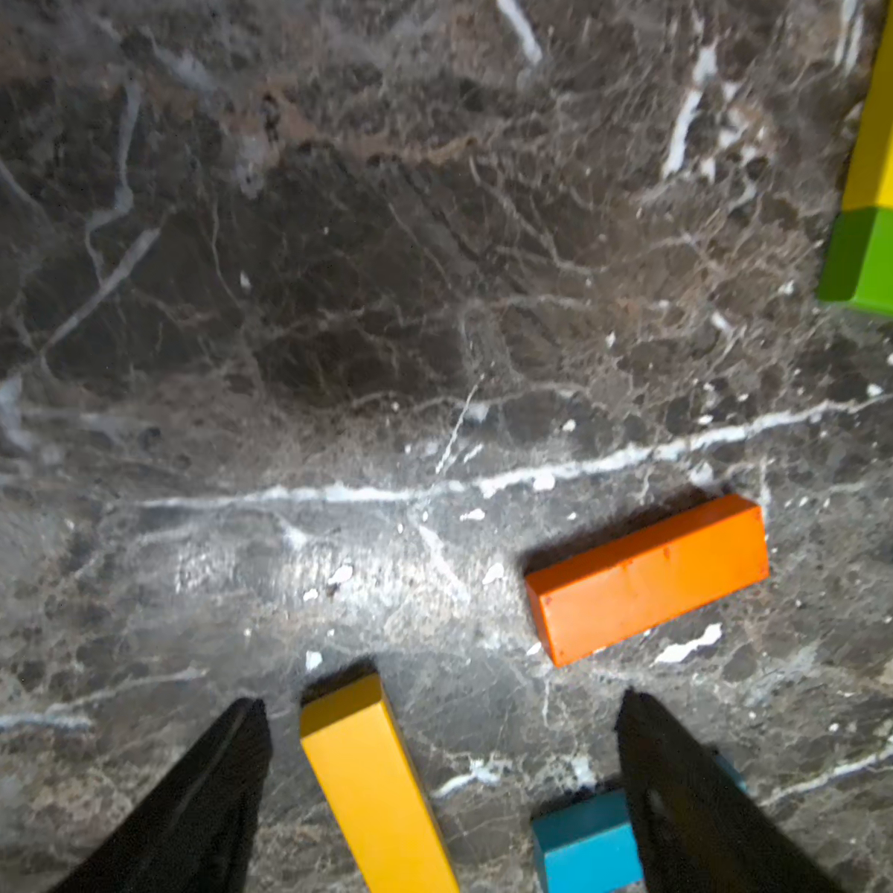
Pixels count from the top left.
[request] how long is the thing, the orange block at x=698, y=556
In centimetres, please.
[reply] From one end to the other, the orange block at x=698, y=556 is roughly 9 cm.
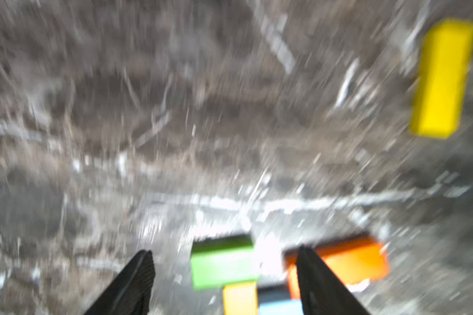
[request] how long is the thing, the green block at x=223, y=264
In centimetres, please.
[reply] From one end to the other, the green block at x=223, y=264 is roughly 6 cm.
